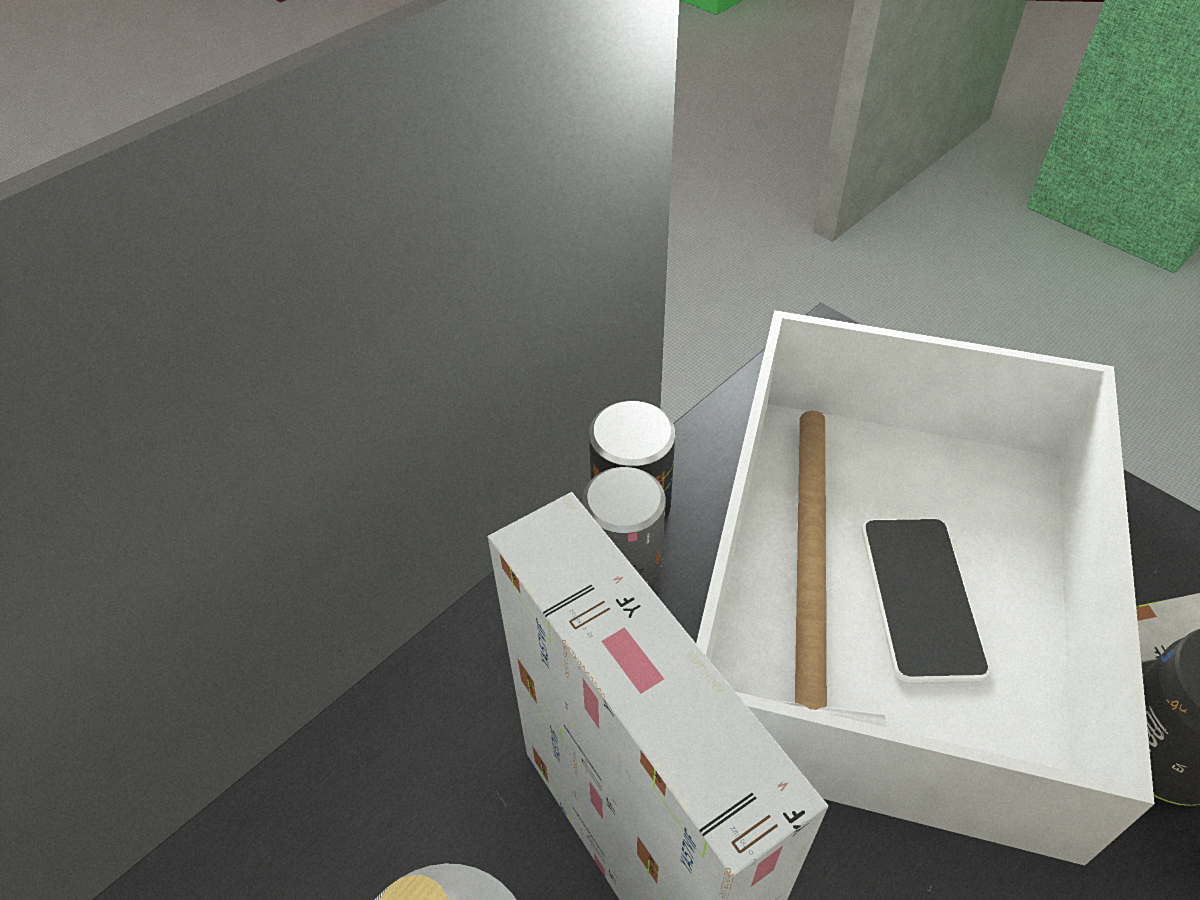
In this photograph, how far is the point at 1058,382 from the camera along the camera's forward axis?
0.877 meters

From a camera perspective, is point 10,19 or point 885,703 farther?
point 10,19

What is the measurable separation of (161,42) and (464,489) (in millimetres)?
2581

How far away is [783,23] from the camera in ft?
10.083

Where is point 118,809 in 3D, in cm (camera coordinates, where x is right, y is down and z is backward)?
(-51.9, 38.8, -104.9)

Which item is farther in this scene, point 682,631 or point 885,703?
point 885,703

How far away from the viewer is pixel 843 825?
0.723 metres

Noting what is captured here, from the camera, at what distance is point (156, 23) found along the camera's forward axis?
3.144 meters

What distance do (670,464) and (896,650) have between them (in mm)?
242

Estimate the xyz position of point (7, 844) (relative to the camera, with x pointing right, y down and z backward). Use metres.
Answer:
(-0.580, 0.386, -0.952)

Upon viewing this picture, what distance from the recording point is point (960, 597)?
0.834 m

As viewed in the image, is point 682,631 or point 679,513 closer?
point 682,631

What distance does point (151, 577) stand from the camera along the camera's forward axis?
35.55 inches

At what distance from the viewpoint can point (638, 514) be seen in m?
0.760

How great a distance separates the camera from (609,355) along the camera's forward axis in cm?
129.5

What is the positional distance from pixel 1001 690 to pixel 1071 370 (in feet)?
0.955

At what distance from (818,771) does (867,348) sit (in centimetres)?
39.6
